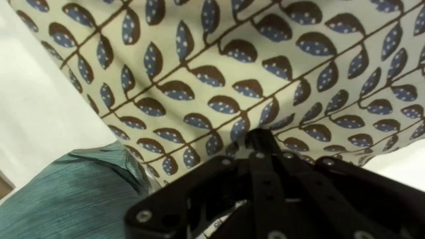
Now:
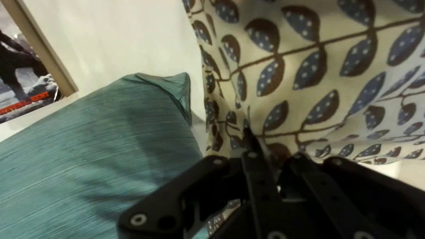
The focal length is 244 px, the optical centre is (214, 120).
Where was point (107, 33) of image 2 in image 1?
[28, 117]
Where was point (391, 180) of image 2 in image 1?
on the gripper
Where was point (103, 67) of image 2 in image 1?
[34, 154]
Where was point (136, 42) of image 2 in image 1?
[62, 118]
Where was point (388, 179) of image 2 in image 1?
on the gripper
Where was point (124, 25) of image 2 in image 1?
[43, 103]
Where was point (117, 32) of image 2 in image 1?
[38, 113]
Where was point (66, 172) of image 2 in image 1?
out of view
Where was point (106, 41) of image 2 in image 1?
[30, 126]
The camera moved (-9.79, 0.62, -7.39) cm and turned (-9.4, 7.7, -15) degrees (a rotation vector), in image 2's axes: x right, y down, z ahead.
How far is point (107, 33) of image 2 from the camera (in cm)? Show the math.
Match in image 1: (28, 117)
Lens distortion: small
Without the rotation = (28, 117) rotated by (9.4, -7.7, 15) degrees = (-24, 13)
Disparity in x = -24 - 107 = -131 px
Pixels from centre = -24 - 214 = -238 px
Depth = (focal length * move right - pixels from centre * move ahead) / disparity = (244 * (-9.79) - (-238) * (-7.39)) / (-131) = (-2388.76 - 1758.82) / (-131) = -4147.58 / (-131) = 31.7 cm
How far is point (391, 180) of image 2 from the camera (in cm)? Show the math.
Match in image 1: it moves with the camera, so can't triangulate
Depth by eye ≈ 10.6 cm
